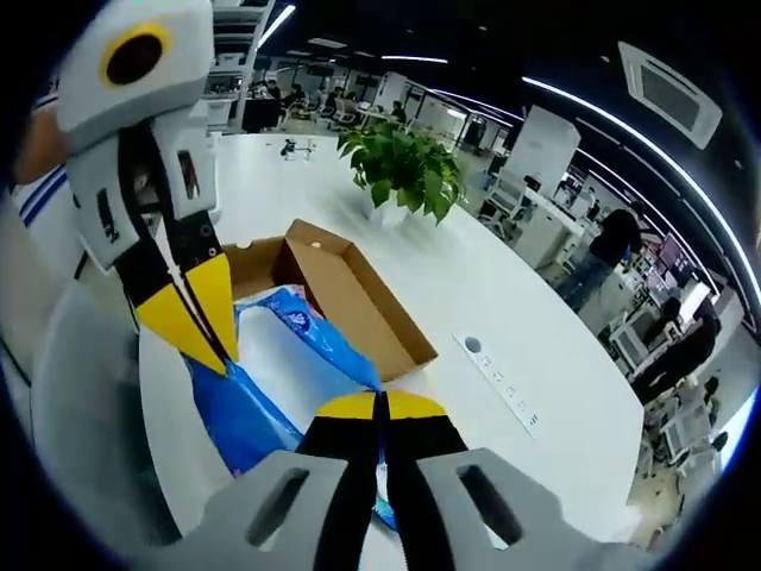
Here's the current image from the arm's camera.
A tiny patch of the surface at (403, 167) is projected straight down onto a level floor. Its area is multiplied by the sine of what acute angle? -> 5 deg.
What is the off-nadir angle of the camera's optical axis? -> 50 deg.
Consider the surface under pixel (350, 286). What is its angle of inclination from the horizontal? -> 29 deg.
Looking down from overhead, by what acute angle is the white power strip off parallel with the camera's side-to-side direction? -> 56 deg.
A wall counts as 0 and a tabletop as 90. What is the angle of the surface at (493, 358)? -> 90 deg.
